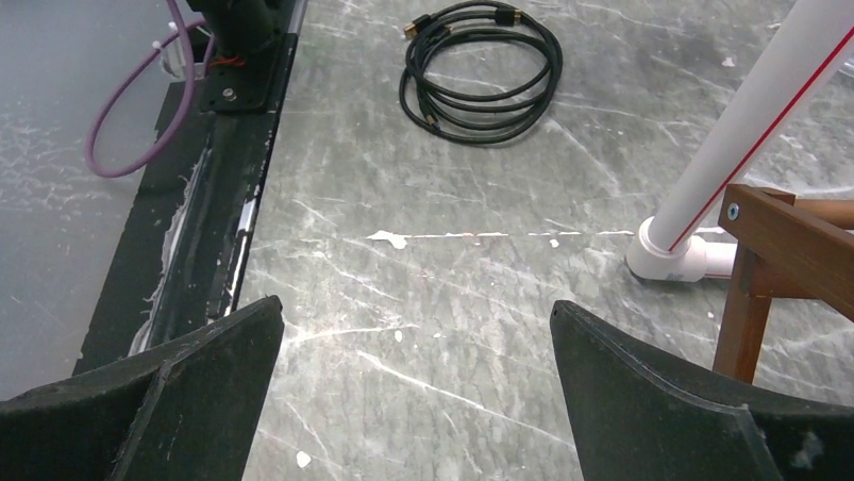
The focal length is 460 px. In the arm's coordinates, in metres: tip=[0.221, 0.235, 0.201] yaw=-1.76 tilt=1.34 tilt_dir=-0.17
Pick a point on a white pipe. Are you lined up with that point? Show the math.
White pipe: at (825, 27)
Spot straight below the gripper: (449, 406)
Gap right in the image ≈ 0.140 m
Gap up in the image ≈ 0.086 m
Image right, in the arm's axes = (cos(yaw), sin(yaw)) = (cos(-1.76), sin(-1.76)) = (-0.188, -0.982)
Image up, in the arm's axes = (-sin(yaw), cos(yaw)) = (0.982, -0.188)
Move = gap right · image right + gap up · image up = 0.140 · (-0.188, -0.982) + 0.086 · (0.982, -0.188) = (0.058, -0.154) m
New position = tip + move = (0.221, 0.235) + (0.058, -0.154) = (0.279, 0.081) m
Length of the move = √(0.058² + (-0.154)²) = 0.165 m
Lined up (within 0.02 m)? 0.165 ≥ 0.02, so no
